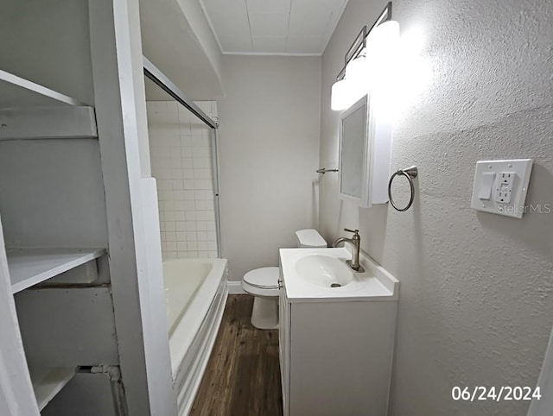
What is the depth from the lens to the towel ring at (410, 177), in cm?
83.5
